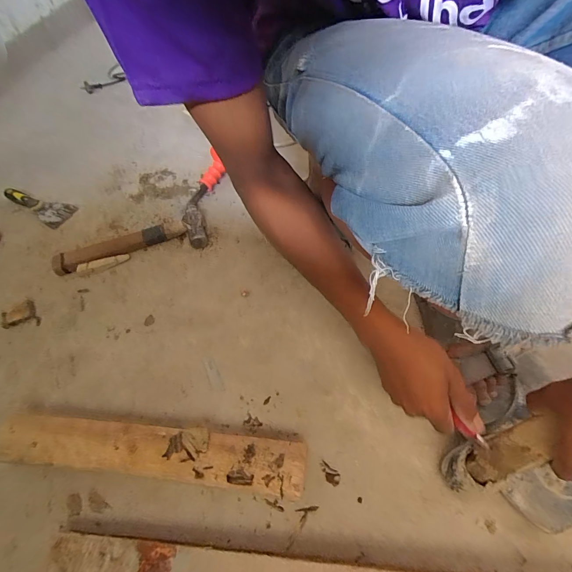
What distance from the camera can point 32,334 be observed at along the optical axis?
1.823ft

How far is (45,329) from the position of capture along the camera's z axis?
56.2 centimetres

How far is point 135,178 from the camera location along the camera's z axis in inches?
30.89

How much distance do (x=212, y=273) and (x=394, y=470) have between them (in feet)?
1.40

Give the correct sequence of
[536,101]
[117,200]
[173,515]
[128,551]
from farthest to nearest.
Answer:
[117,200] → [173,515] → [128,551] → [536,101]

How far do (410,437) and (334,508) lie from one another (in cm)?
13.2

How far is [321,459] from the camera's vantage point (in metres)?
0.42

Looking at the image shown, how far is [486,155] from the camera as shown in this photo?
139mm

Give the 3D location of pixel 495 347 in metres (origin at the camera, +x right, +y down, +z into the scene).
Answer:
(0.283, 0.083, 0.433)

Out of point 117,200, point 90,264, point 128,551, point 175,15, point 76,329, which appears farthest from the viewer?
point 117,200

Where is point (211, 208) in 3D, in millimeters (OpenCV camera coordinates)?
(-166, -173, 712)

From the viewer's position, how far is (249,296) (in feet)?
1.88

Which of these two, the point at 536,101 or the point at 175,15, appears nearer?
the point at 536,101

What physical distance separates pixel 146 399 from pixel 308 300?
29.8 cm

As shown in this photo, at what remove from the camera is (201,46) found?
0.24 metres

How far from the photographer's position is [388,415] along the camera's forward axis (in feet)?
1.46

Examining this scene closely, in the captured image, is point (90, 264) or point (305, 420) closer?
point (305, 420)

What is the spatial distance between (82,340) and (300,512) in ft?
1.42

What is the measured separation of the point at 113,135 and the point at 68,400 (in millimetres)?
729

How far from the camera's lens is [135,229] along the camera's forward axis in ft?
2.27

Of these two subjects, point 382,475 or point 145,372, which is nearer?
point 382,475

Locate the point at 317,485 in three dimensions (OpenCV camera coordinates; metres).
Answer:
(0.040, 0.252, 0.404)

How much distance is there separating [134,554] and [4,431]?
24.6cm
